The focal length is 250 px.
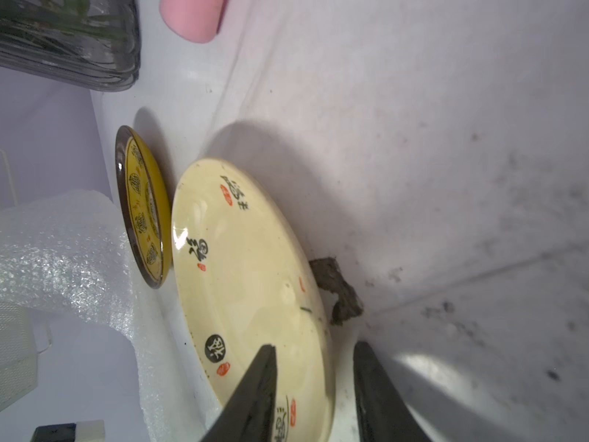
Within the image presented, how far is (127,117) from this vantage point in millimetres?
311

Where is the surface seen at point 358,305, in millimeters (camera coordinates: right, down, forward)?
(25, 31, 96)

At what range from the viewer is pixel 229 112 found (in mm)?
141

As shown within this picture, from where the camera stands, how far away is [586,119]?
44mm

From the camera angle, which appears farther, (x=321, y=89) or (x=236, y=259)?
(x=236, y=259)

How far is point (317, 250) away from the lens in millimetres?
107

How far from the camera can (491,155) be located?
2.21 inches

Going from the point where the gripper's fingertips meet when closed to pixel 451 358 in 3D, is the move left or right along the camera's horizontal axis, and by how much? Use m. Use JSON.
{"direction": "right", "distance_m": 0.040}

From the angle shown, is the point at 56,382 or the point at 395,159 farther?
the point at 56,382

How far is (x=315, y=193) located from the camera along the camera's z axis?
0.335ft

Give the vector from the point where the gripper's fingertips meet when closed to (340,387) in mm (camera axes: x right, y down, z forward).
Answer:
(14, 21, 17)

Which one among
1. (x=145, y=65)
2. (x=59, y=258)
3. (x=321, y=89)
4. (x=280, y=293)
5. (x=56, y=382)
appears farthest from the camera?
(x=56, y=382)

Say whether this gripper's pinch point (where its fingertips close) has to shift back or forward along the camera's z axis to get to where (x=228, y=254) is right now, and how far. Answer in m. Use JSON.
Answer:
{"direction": "forward", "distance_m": 0.064}

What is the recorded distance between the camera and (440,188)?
6.6 centimetres

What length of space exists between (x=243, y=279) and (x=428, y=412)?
10.6 centimetres

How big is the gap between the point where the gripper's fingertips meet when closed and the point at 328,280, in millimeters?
29

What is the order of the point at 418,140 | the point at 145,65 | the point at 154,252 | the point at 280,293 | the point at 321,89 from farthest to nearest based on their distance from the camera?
the point at 154,252
the point at 145,65
the point at 280,293
the point at 321,89
the point at 418,140

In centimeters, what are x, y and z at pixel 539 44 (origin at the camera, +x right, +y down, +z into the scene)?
(5.1, -3.4, 4.7)

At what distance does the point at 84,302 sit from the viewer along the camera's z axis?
374 millimetres

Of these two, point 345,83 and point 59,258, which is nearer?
point 345,83

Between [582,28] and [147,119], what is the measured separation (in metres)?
0.299

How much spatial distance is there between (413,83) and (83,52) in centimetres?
28.7

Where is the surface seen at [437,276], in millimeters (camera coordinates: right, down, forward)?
(43, 16, 71)

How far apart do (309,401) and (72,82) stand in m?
0.316

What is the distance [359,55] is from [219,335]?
180 mm

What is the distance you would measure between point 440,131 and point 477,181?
16 millimetres

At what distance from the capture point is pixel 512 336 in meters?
0.059
